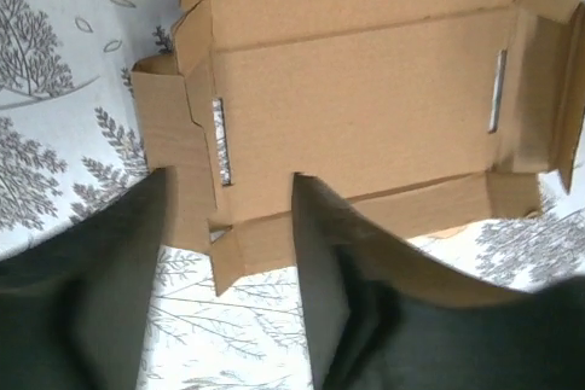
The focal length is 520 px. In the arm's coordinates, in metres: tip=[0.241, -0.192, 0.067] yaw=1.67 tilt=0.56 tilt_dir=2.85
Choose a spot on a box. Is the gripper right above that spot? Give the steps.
Box: at (384, 38)
Going straight down, the gripper lands at: (198, 122)
Error right in the image ≈ 0.076 m
Error up in the image ≈ 0.028 m
Image right, in the arm's axes = (cos(yaw), sin(yaw)) = (cos(1.67), sin(1.67)) = (-0.099, 0.995)
Image up, in the arm's axes = (-sin(yaw), cos(yaw)) = (-0.995, -0.099)
Move = error right * image right + error up * image up = 0.076 * (-0.099, 0.995) + 0.028 * (-0.995, -0.099) = (-0.035, 0.073) m
Target = tip + move = (0.241, -0.192) + (-0.035, 0.073) = (0.206, -0.119) m
Length of the move = sqrt((-0.035)^2 + 0.073^2) = 0.081 m
Lined up (within 0.02 m)? 0.081 >= 0.02, so no
